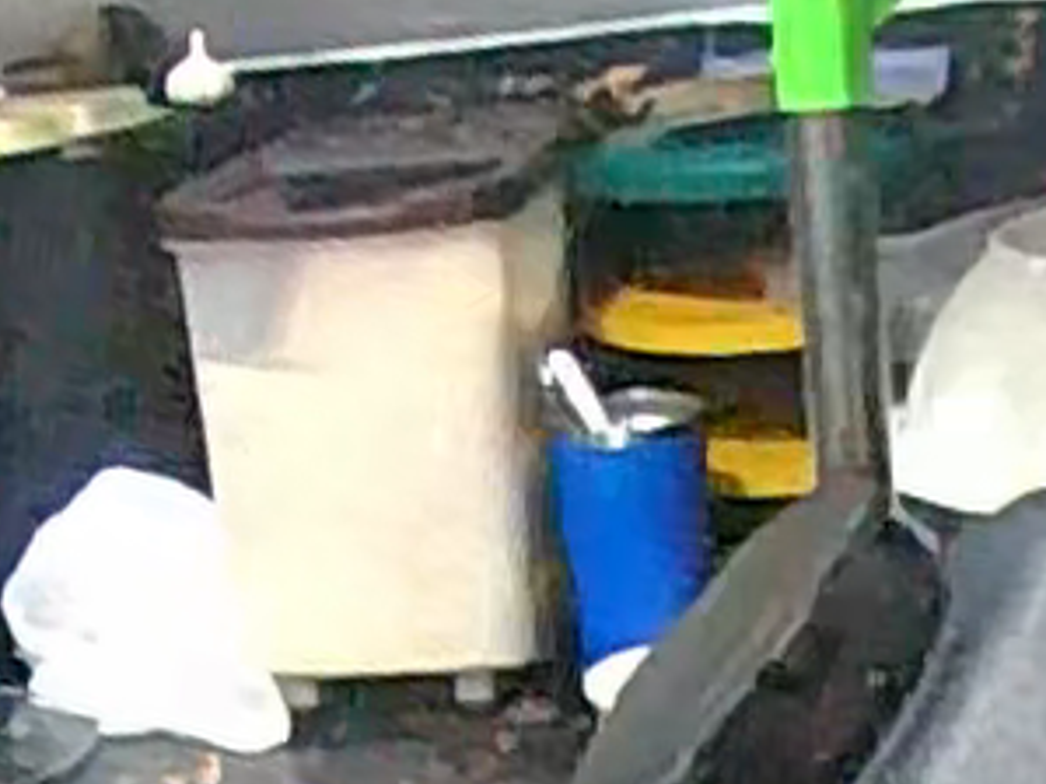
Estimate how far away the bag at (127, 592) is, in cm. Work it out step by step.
Edge pixels: (96, 473), (281, 745)
Physical size: about 20.1 cm
Size in the image = sqrt((281 - 96)^2 + (745 - 473)^2) = 329 px
Focal length: about 2350 px
Distance from the camera = focal length * physical size / size in the image = 2350 * 20.1 / 329 = 143.6 cm
